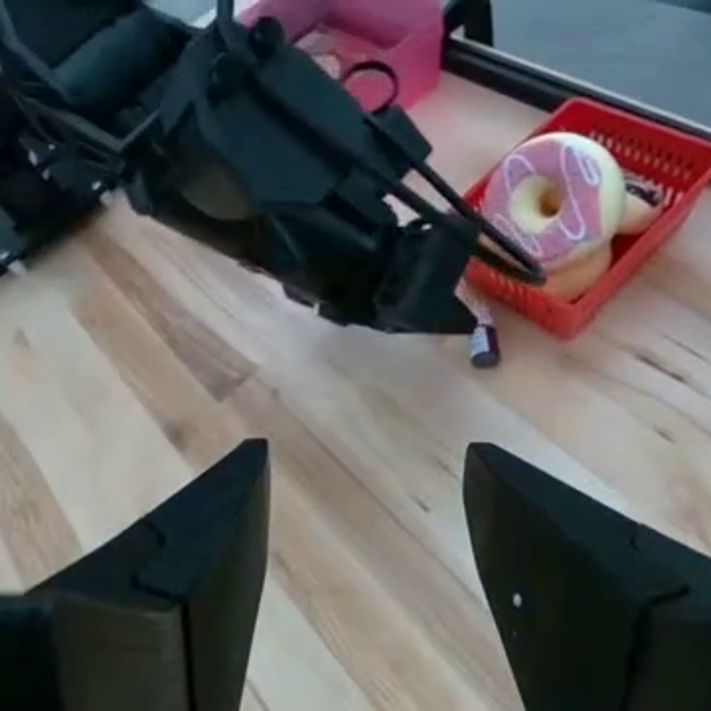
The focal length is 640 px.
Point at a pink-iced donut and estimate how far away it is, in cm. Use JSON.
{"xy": [555, 186], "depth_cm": 38.4}
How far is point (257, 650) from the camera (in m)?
0.36
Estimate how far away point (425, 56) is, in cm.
55.7
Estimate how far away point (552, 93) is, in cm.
52.2
